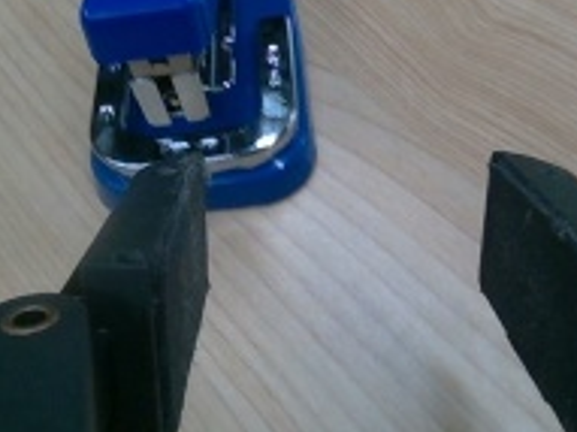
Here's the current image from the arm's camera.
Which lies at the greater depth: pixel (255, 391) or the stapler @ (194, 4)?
pixel (255, 391)
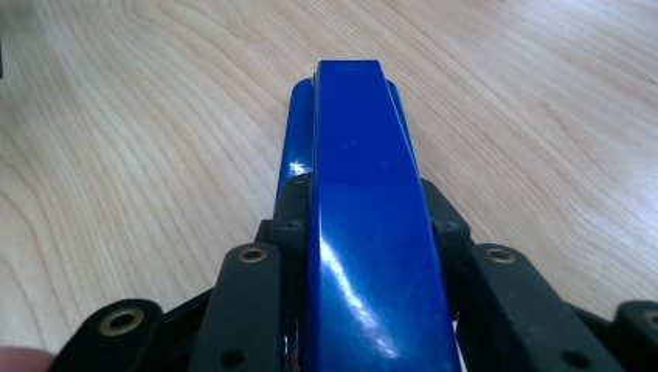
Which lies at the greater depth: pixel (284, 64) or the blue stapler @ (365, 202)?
pixel (284, 64)
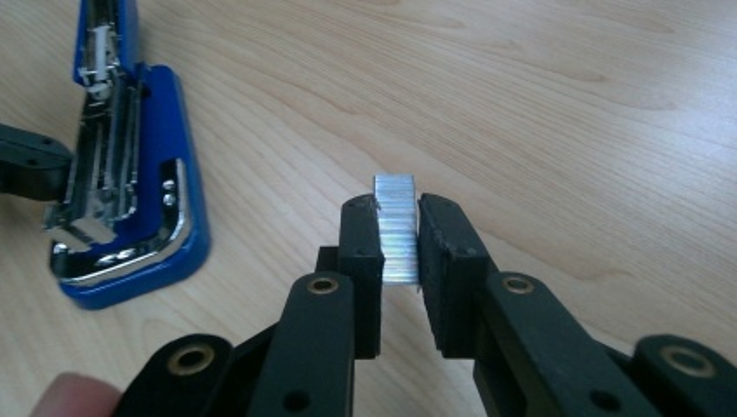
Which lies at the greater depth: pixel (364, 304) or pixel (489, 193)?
pixel (489, 193)
